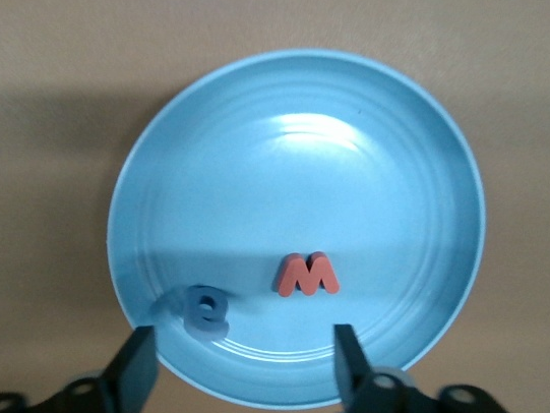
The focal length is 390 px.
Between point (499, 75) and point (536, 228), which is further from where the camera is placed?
point (536, 228)

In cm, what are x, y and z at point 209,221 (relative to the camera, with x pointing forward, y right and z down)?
(21.6, -3.6, 0.8)

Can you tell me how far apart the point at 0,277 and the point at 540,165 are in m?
0.320

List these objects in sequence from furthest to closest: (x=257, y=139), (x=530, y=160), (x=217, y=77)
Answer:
(x=530, y=160) > (x=257, y=139) > (x=217, y=77)

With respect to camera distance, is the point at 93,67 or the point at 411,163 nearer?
the point at 93,67

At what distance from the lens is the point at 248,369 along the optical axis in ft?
0.765

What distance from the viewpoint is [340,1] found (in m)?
0.199

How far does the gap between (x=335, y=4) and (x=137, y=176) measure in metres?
0.133

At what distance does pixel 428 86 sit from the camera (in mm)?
215

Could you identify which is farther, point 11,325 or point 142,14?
point 11,325

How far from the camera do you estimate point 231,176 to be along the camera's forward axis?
211 mm

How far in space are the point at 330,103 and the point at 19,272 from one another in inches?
7.69

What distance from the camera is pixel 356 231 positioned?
22.7 cm

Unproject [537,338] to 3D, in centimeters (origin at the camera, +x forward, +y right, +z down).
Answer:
(26.7, 17.7, 8.9)

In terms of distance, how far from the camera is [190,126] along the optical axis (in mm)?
194

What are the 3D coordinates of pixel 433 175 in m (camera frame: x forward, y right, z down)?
(0.217, 0.087, -0.017)

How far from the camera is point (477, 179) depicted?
20.4cm

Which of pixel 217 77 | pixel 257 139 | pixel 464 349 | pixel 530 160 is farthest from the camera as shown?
pixel 464 349

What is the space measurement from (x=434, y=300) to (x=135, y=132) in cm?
19.3

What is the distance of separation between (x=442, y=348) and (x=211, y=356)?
151mm

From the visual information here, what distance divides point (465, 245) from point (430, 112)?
79 mm

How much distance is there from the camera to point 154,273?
0.700 ft

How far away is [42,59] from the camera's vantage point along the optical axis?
0.191 meters
